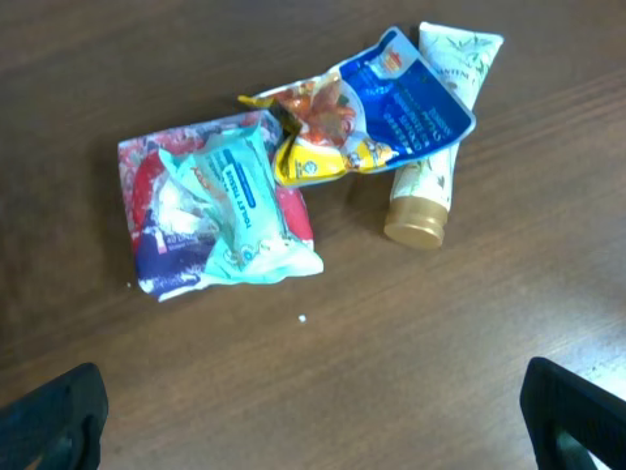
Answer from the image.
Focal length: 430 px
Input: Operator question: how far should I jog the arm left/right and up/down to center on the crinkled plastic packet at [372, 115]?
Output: 4.7 cm to the right, 0.7 cm up
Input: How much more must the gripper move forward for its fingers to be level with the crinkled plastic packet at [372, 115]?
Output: ~29.2 cm
